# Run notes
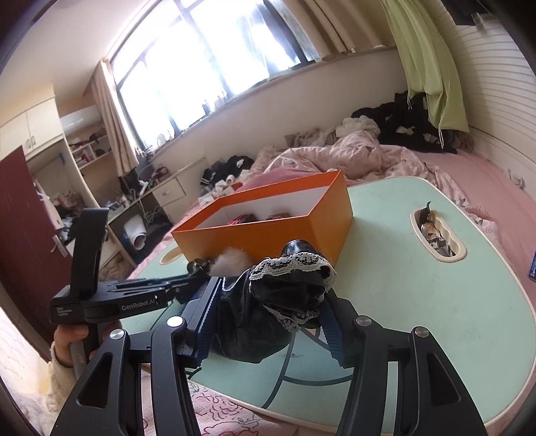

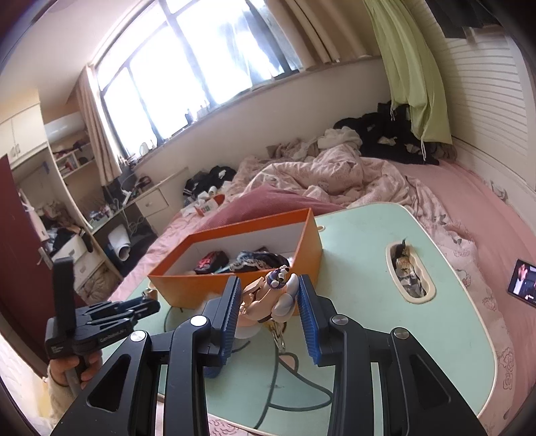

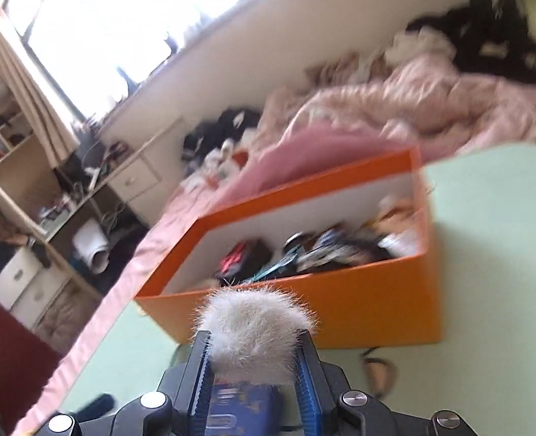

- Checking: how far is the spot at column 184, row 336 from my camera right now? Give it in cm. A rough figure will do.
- around 26 centimeters
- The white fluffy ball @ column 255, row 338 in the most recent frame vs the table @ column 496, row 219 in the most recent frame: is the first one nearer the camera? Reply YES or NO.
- YES
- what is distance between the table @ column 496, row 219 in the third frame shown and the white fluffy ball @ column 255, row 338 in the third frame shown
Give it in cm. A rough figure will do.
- around 21 centimeters
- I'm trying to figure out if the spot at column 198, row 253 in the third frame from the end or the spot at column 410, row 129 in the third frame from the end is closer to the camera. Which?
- the spot at column 198, row 253 in the third frame from the end
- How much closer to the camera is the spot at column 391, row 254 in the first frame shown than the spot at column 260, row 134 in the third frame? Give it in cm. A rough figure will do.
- 104 centimeters
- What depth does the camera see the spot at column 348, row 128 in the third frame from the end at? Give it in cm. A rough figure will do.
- around 96 centimeters
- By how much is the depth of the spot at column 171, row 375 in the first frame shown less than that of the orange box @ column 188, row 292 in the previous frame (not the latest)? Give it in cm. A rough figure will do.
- 21 centimeters
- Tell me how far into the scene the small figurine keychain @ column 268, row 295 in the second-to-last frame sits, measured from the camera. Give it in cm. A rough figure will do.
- around 10 centimeters
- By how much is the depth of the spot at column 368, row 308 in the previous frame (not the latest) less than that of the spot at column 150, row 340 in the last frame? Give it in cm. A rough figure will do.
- 13 centimeters
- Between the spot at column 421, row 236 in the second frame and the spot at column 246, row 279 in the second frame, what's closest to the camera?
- the spot at column 246, row 279 in the second frame
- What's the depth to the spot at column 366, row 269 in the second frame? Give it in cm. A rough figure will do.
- around 23 centimeters
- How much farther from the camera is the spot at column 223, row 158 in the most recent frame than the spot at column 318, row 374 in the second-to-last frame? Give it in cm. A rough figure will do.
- 115 centimeters
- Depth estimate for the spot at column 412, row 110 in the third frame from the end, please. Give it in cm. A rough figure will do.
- around 75 centimeters
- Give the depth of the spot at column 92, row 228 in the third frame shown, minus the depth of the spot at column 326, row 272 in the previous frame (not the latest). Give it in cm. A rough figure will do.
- 157 centimeters
